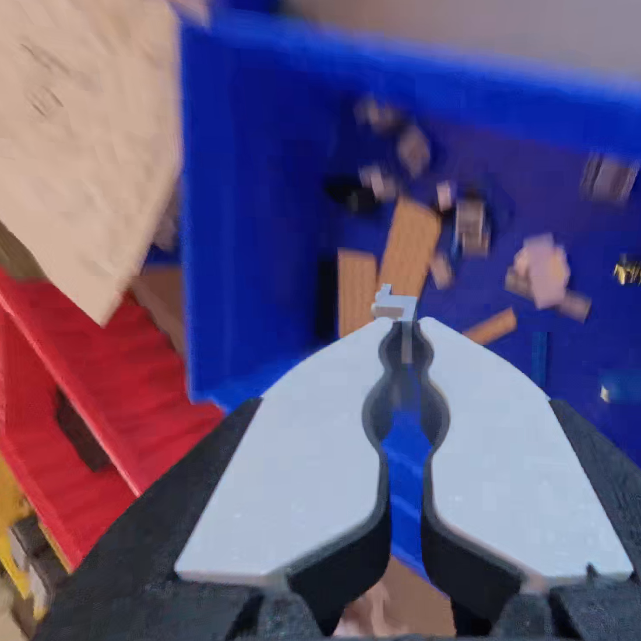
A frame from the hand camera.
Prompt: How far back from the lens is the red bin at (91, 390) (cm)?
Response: 41.8

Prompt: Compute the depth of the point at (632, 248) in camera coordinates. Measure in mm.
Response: 206

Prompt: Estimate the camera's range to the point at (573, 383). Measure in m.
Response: 0.240

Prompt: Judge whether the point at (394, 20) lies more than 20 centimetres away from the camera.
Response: yep

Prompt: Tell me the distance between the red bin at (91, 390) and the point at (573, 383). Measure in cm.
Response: 36.7

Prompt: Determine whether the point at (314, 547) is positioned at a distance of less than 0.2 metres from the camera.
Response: yep

